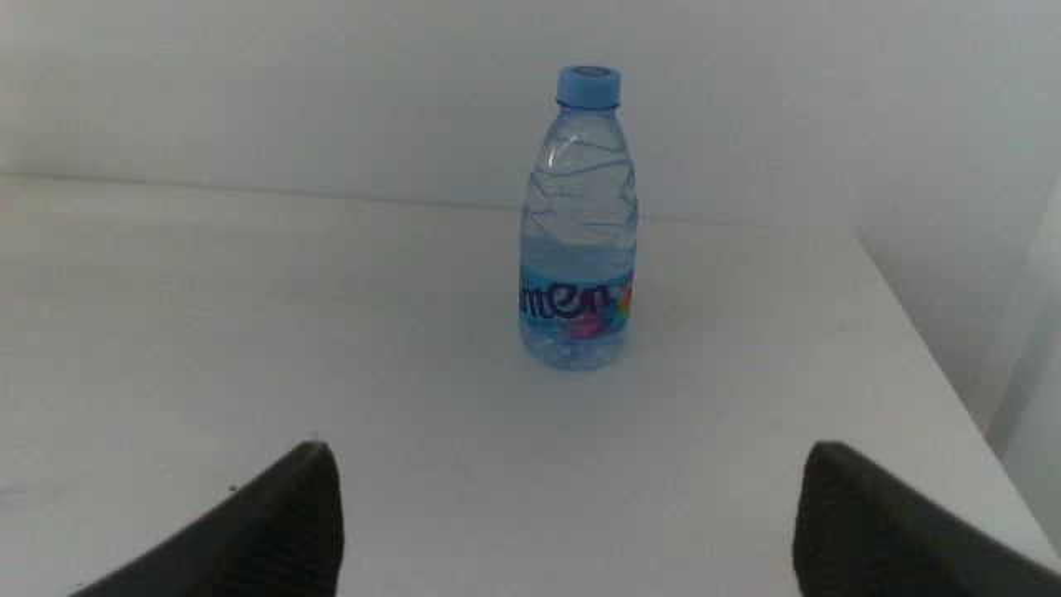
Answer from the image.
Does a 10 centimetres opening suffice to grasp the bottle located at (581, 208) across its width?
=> Yep.
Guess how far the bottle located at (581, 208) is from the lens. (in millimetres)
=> Looks like 390 millimetres.
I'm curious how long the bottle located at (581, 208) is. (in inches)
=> 6.6 inches or so.
